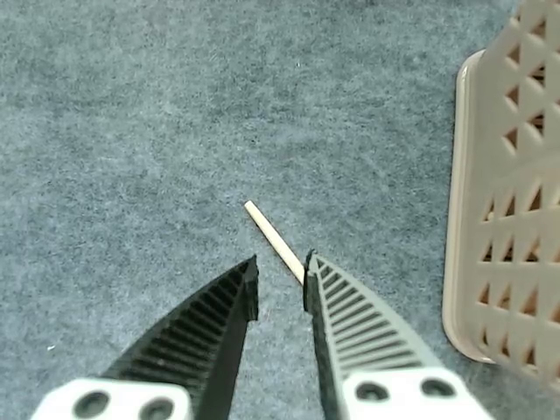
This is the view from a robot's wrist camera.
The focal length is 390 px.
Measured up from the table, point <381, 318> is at 90 millimetres.
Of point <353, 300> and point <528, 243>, point <528, 243> is lower.
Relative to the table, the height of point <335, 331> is 93 millimetres.
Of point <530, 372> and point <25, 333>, point <25, 333> is lower.
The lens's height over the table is 185 millimetres.
